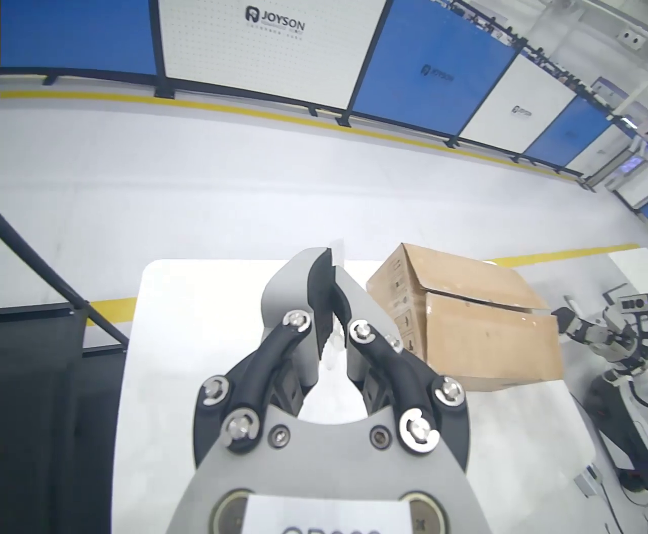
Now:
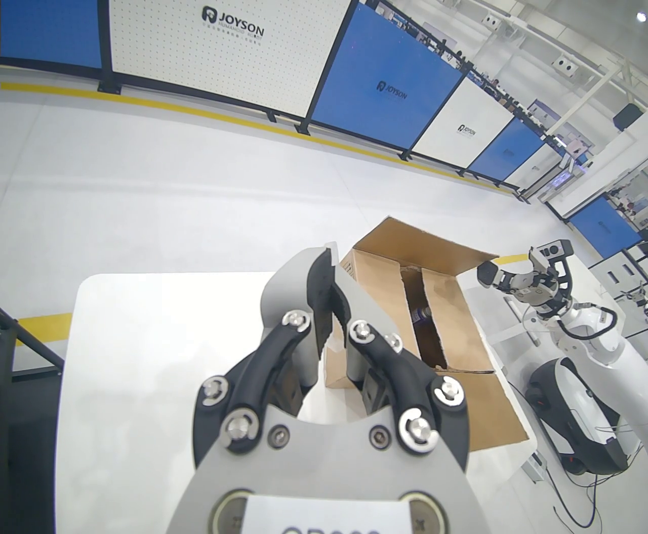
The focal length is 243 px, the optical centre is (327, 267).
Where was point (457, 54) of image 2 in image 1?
[508, 30]
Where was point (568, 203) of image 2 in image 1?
[640, 191]
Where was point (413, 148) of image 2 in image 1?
[461, 134]
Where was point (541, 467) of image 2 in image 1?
[596, 481]
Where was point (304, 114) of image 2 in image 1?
[345, 106]
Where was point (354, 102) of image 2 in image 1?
[397, 89]
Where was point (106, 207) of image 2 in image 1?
[163, 204]
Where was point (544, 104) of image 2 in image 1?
[610, 81]
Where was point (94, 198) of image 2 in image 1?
[154, 197]
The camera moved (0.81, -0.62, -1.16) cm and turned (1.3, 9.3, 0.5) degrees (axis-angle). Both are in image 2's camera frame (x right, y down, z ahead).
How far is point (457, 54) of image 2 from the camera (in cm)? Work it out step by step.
Same point in image 1: (508, 30)
Lens distortion: too large to triangulate
Estimated depth ≈ 207.3 cm
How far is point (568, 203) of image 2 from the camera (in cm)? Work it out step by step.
Same point in image 1: (640, 191)
Lens distortion: too large to triangulate
Estimated depth ≈ 423.4 cm
